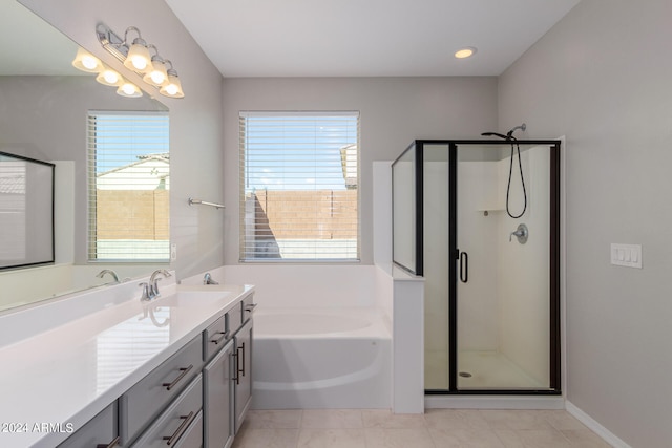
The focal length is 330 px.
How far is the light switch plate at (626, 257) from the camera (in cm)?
178.2
